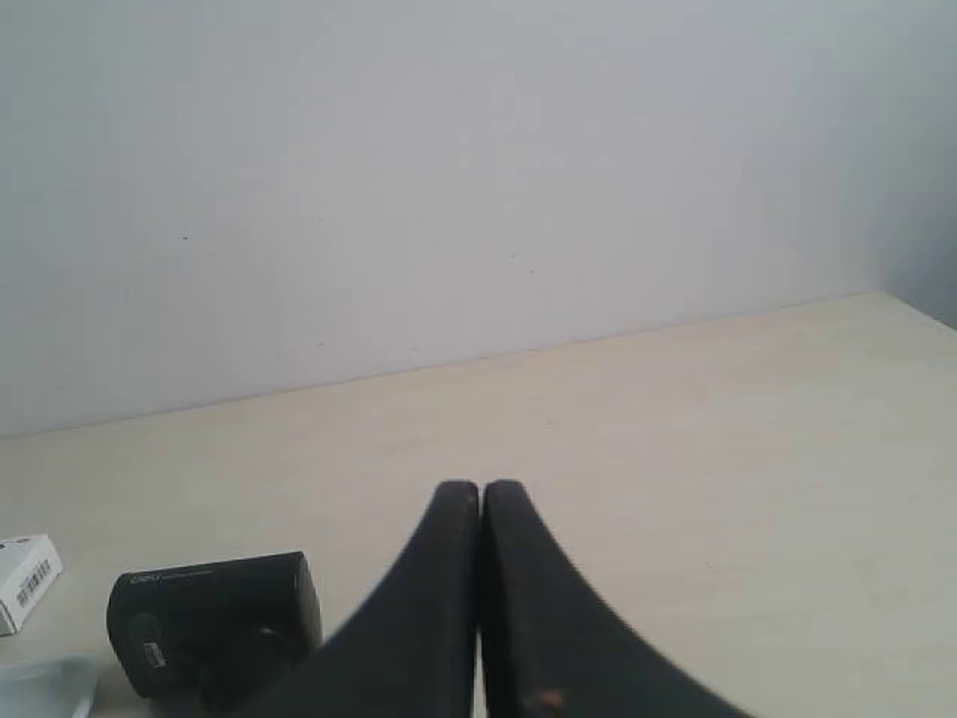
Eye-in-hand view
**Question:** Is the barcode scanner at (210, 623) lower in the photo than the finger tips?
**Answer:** yes

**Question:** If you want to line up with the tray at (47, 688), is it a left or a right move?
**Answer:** left

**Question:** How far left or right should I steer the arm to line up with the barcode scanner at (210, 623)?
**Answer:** left by 12.9cm

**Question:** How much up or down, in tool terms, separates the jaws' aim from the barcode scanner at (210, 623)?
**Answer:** down by 18.6cm

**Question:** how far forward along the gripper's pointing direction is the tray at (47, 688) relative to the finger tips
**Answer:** 22.0cm

